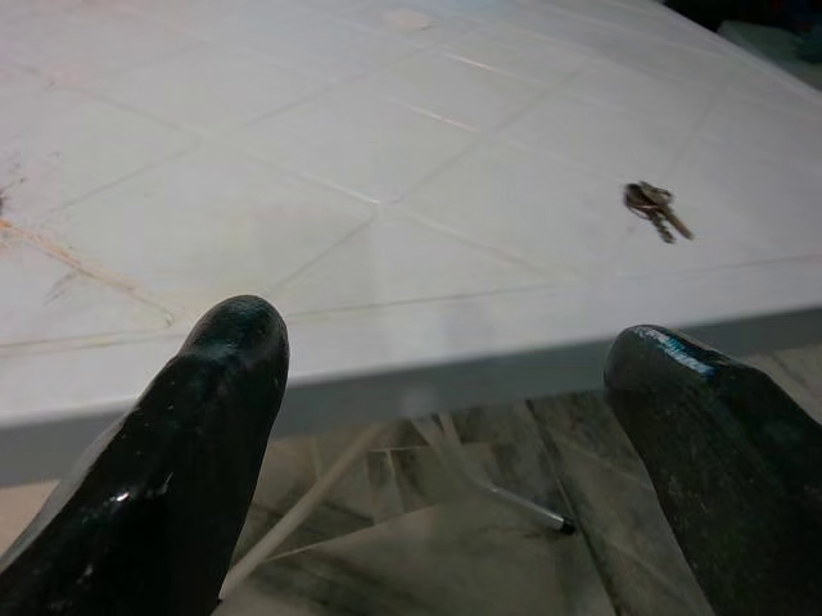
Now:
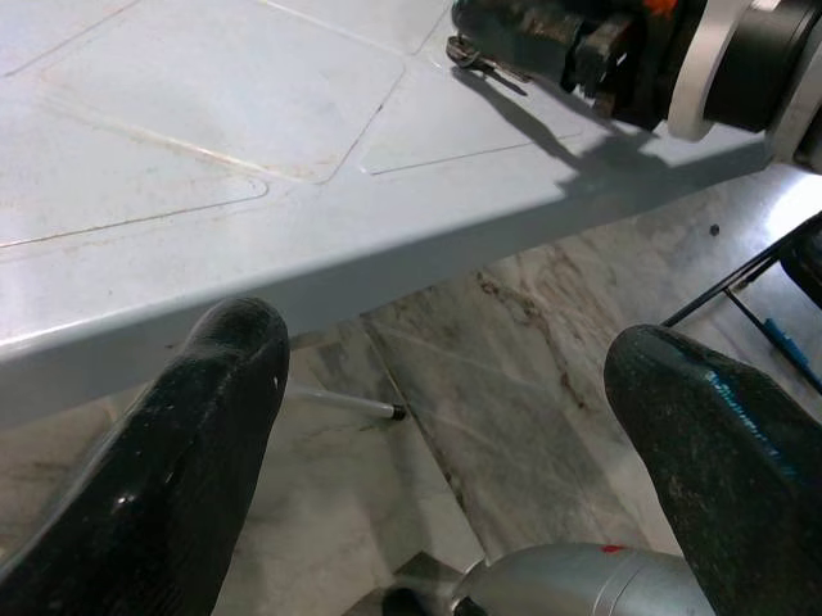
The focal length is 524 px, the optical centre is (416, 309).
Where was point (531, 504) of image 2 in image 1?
out of view
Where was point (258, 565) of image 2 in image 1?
out of view
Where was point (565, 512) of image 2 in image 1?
out of view
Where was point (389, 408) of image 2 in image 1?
[558, 519]
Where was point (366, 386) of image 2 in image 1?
[536, 492]
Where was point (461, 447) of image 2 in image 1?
[634, 580]
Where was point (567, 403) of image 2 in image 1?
hidden
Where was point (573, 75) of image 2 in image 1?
moved
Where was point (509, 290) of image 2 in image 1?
hidden
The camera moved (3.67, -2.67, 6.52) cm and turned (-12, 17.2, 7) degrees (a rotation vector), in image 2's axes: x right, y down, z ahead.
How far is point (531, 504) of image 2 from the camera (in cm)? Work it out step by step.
Same point in image 1: out of view, so can't triangulate
Depth ≈ 92.8 cm
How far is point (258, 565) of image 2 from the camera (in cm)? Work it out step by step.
Same point in image 1: out of view, so can't triangulate
Depth ≈ 78.7 cm
